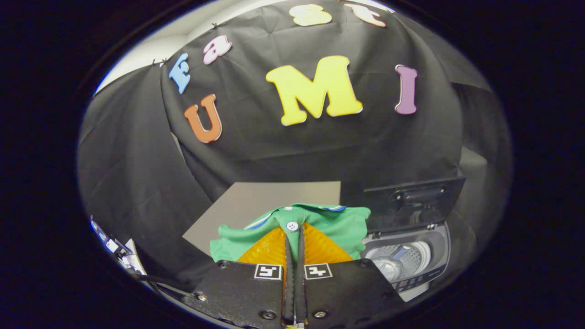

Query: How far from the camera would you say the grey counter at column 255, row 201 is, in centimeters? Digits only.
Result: 37.7
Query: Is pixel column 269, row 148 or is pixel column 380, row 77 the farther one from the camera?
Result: pixel column 269, row 148
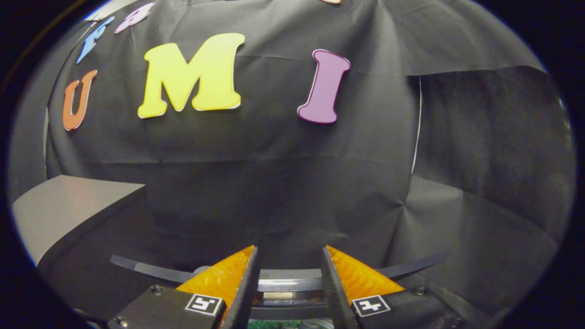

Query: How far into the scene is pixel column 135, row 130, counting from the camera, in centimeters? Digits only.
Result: 43.5
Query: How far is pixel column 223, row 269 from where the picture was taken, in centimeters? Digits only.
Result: 9.9
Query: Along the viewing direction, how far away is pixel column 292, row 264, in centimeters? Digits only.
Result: 54.1
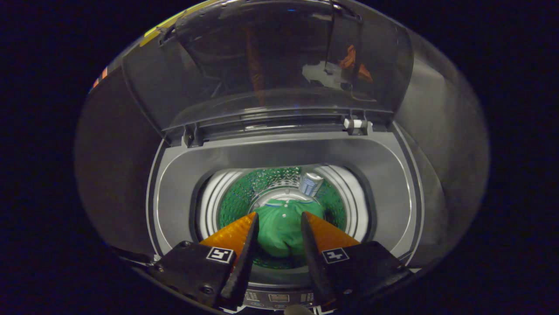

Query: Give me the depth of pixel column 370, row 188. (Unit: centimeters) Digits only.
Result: 14.4
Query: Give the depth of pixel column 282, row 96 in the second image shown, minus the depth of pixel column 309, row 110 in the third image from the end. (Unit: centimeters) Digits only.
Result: -7.8
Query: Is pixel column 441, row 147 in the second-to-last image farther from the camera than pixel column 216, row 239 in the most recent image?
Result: Yep.
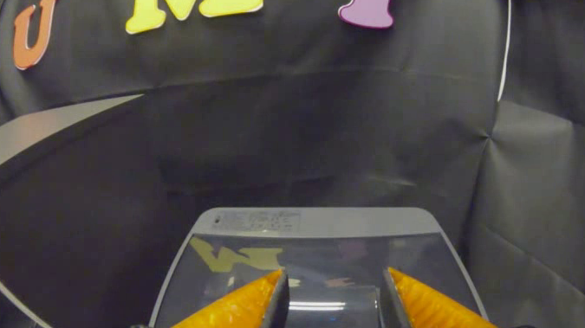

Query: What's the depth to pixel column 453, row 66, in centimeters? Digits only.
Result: 45.0
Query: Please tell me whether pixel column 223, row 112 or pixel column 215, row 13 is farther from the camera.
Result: pixel column 223, row 112
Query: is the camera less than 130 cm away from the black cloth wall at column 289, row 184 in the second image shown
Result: Yep.
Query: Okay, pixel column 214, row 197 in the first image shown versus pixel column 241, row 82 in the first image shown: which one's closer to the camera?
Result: pixel column 241, row 82 in the first image shown
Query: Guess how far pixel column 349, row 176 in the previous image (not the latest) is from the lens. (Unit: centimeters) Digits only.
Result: 16.4
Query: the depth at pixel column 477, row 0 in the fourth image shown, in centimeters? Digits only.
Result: 36.9
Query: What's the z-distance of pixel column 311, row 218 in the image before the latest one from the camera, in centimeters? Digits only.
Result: 12.7
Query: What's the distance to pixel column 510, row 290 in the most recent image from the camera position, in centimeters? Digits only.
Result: 41.1
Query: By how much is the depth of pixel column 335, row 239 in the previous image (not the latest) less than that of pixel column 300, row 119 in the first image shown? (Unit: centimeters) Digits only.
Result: 51.8
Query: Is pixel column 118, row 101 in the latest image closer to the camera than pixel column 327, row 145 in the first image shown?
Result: Yep.
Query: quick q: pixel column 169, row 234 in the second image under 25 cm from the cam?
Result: Nope.
